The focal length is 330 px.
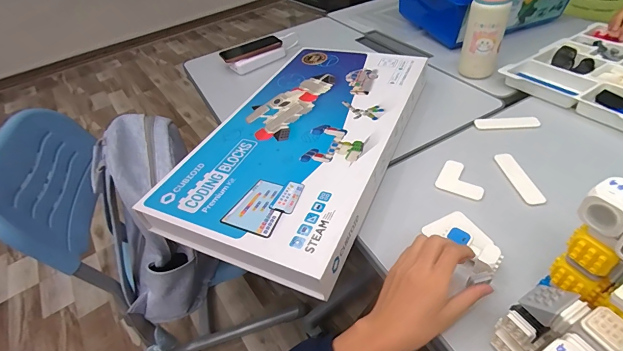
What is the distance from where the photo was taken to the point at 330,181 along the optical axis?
473 millimetres

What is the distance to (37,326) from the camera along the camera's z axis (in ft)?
3.48

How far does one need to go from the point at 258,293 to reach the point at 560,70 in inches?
39.19

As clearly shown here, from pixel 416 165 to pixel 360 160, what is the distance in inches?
4.57

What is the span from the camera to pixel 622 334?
9.34 inches

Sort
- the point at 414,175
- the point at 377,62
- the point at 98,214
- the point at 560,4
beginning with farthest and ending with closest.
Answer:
the point at 98,214 > the point at 560,4 > the point at 377,62 > the point at 414,175

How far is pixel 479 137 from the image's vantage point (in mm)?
582

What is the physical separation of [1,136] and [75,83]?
75.57 inches

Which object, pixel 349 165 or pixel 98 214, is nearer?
pixel 349 165

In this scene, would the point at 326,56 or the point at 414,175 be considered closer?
the point at 414,175

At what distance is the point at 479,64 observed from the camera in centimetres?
70.9

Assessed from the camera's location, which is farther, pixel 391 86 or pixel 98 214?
pixel 98 214

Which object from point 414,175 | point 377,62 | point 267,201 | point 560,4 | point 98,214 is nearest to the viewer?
point 267,201

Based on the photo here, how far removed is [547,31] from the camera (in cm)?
88.9

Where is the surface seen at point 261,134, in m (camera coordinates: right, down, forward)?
(-0.087, -0.071, 0.579)

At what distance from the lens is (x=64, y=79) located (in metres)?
2.26

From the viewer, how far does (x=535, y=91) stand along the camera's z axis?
2.116 ft

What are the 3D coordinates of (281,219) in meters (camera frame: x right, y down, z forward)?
(-0.040, 0.057, 0.435)

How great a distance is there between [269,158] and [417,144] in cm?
26.6

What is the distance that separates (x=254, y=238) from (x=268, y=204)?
0.188ft

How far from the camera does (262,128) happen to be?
58.9cm

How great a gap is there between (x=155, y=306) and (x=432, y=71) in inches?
29.52

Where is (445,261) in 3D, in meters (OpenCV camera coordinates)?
(0.139, 0.089, 0.346)
